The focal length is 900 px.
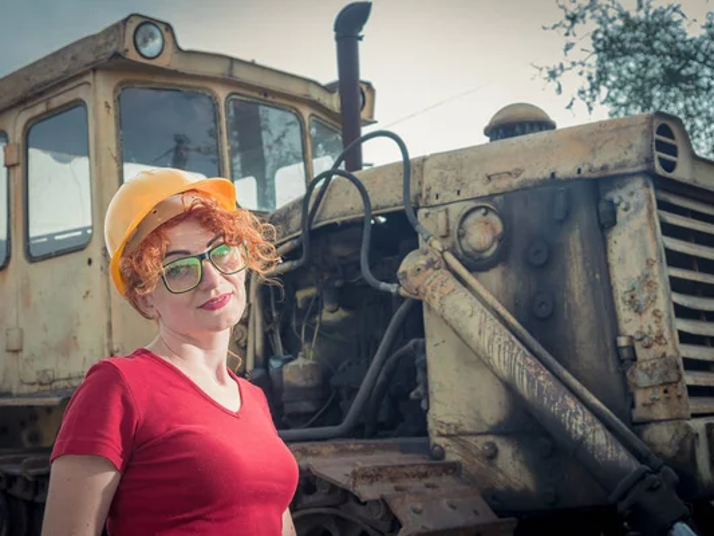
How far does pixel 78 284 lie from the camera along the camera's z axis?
462 cm

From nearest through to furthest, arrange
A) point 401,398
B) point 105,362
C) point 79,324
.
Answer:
point 105,362
point 401,398
point 79,324

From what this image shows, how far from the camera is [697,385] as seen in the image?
3073 mm

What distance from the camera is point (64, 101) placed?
4.78 metres

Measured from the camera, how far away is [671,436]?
290 cm

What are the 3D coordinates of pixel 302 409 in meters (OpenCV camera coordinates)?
(-0.24, 0.62, 3.96)

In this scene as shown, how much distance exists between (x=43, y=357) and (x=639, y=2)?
308 inches

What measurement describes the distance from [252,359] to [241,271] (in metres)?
2.80

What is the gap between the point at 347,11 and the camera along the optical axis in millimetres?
4961

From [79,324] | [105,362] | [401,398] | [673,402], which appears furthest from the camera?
[79,324]

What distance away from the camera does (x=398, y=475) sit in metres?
3.02

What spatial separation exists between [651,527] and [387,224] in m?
1.68

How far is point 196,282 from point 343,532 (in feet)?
5.90

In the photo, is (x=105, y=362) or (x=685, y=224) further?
(x=685, y=224)

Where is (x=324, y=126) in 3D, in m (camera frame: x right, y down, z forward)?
(-0.20, -0.88, 5.57)

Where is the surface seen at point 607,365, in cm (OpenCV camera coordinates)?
(85, 33, 306)

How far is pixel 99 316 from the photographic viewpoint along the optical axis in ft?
14.7

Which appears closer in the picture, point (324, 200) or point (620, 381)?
point (620, 381)

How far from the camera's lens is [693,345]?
317cm

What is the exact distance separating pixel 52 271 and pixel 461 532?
2898 mm

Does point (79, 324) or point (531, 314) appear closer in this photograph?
point (531, 314)

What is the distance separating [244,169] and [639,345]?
271cm

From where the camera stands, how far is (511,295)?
10.8ft
